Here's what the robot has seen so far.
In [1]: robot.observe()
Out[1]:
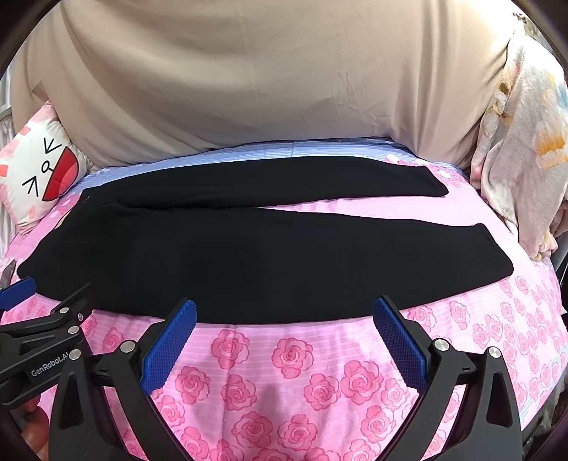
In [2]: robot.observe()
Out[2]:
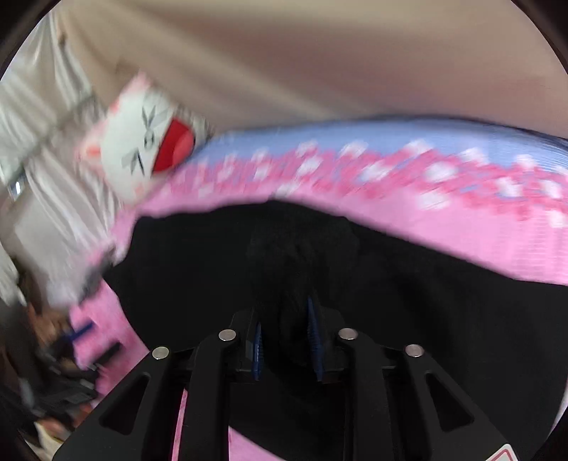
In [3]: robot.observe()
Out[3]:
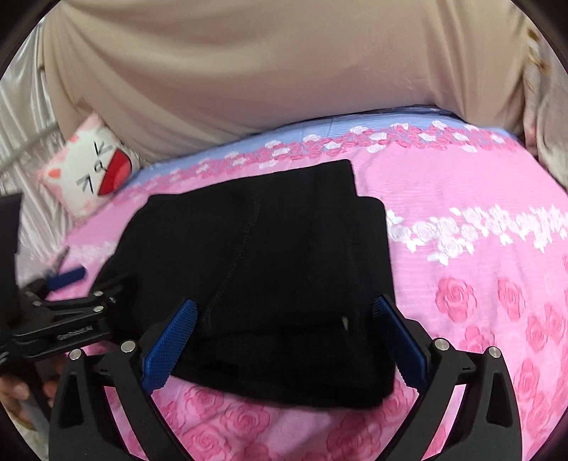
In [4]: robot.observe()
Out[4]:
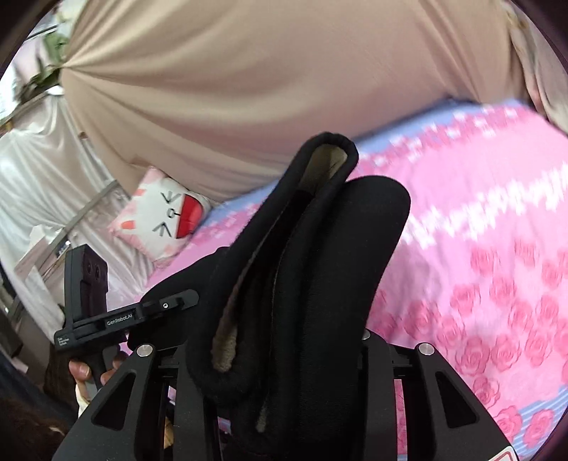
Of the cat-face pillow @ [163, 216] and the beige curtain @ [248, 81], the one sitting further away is the cat-face pillow.
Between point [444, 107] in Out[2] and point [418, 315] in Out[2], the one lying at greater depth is point [444, 107] in Out[2].
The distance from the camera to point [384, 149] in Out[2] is 28.0 cm.
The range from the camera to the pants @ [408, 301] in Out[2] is 14.5 cm.
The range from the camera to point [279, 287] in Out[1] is 21.8 cm.
